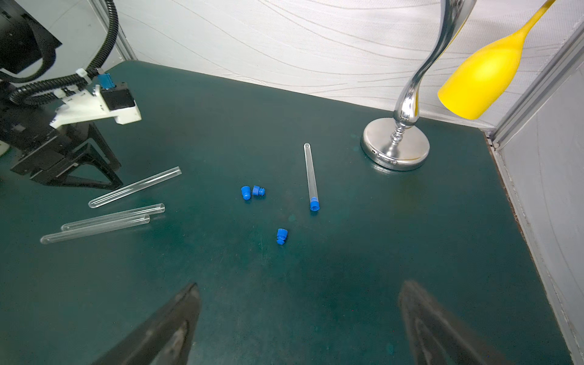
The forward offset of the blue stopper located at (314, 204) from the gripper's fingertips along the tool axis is 24.4 centimetres.
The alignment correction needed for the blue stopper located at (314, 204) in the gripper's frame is 2.4 centimetres right and 11.4 centimetres down.
